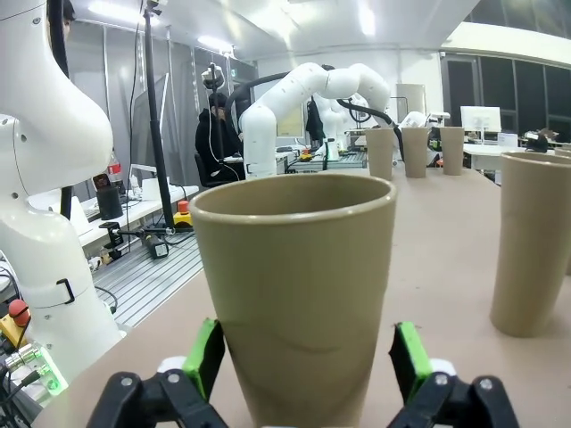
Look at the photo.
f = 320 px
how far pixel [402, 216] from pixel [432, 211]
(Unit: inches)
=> 2.9 in
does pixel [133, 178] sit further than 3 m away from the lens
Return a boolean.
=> False
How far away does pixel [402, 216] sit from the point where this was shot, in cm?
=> 61.0 cm
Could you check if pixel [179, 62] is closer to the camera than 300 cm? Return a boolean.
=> False
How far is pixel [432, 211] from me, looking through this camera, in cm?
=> 62.1 cm
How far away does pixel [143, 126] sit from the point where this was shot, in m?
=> 1.244 m
